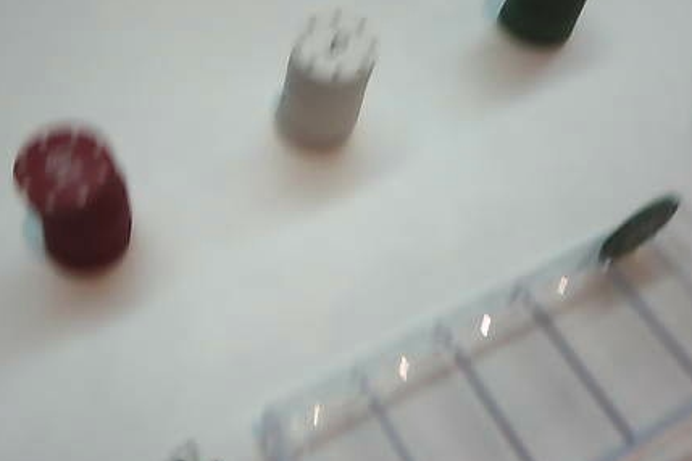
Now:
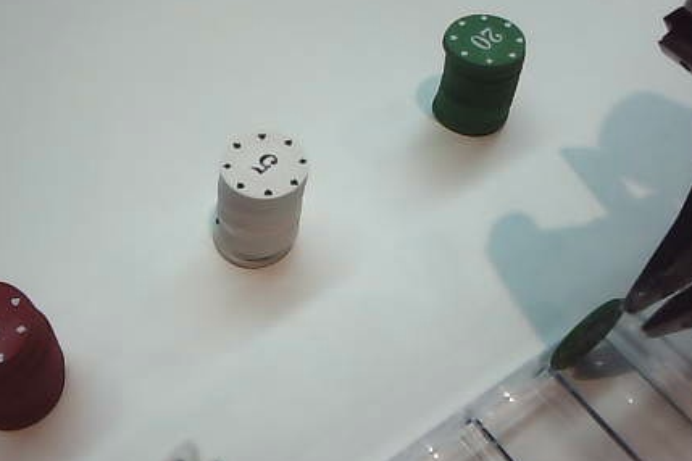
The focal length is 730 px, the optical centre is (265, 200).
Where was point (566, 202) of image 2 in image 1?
[623, 116]
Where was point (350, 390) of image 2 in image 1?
[396, 268]
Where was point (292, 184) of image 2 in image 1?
[357, 73]
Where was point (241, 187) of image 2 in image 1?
[309, 71]
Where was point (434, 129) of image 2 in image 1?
[499, 37]
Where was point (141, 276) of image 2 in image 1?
[205, 149]
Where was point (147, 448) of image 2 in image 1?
[204, 300]
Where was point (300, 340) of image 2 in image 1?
[352, 220]
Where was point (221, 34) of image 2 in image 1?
out of view
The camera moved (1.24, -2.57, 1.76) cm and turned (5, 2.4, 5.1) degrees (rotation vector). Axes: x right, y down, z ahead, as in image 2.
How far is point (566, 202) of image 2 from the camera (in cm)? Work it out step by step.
Same point in image 1: (623, 116)
Lens distortion: small
With the camera's turn undone = (623, 116) rotated by (-5, -2.4, -5.1) degrees = (577, 152)
Parallax in y = 152 − 202 = -50 px
Pixels from centre = 152 − 200 = -48 px
Depth = (focal length × move down − pixels from centre × move ahead) / parallax = (730 × (-2.57) − (-48) × 1.76) / (-50) = (-1876.1 − (-84.48)) / (-50) = -1791.62 / (-50) = 35.8 cm
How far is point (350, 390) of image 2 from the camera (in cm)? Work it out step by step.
Same point in image 1: (396, 268)
Lens distortion: small
With the camera's turn undone = (396, 268) rotated by (-5, -2.4, -5.1) degrees = (374, 322)
Parallax in y = 322 − 390 = -68 px
Pixels from centre = 322 − 200 = 122 px
Depth = (focal length × move down − pixels from centre × move ahead) / parallax = (730 × (-2.57) − 122 × 1.76) / (-68) = (-1876.1 − 214.72) / (-68) = -2090.82 / (-68) = 30.7 cm
